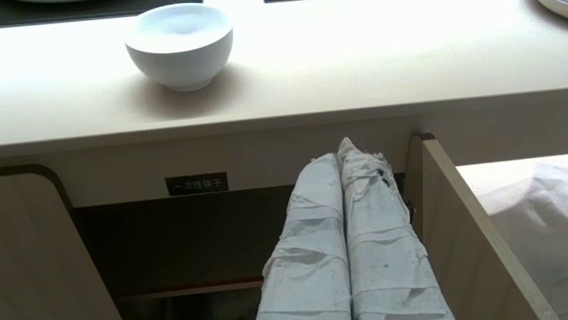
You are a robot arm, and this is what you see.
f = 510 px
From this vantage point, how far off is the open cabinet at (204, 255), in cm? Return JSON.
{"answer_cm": 93.7}
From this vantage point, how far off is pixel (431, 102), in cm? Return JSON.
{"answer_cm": 52.6}
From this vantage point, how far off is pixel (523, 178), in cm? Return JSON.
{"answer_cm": 85.0}
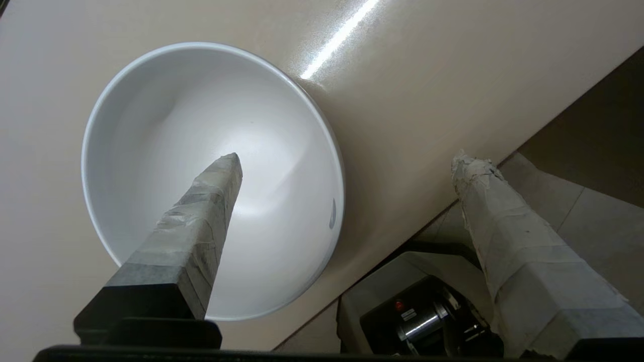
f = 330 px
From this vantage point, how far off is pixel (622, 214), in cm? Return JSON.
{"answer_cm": 100.0}
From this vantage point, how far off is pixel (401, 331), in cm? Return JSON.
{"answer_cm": 96.4}
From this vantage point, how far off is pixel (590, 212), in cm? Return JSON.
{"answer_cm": 101.6}
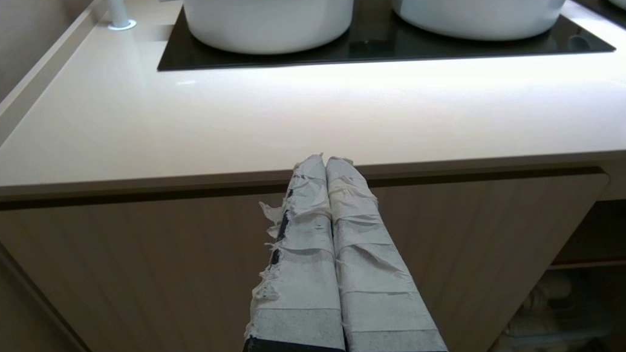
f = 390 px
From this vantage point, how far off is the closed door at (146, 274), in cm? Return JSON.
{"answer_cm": 58.4}
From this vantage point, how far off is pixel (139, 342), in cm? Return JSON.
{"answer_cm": 72.3}
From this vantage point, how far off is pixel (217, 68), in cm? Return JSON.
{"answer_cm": 68.8}
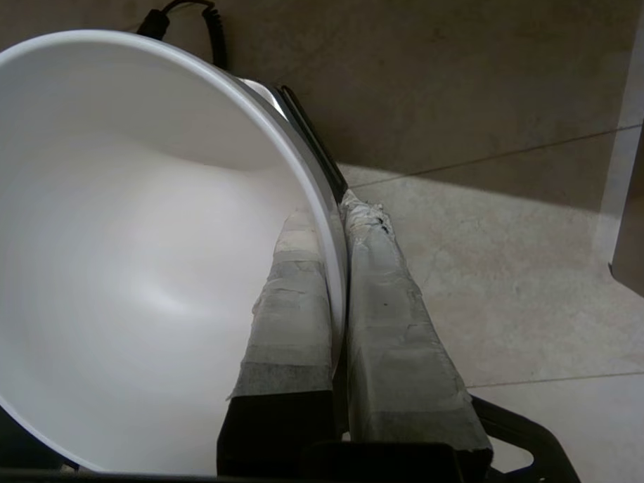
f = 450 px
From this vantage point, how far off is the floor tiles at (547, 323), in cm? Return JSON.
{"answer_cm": 67.8}
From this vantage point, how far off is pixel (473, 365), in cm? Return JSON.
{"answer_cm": 71.5}
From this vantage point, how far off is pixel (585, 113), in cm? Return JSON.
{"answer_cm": 61.6}
